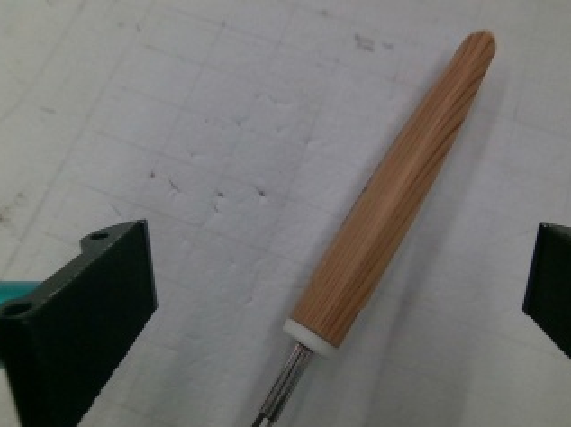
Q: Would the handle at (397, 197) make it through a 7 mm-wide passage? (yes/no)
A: No
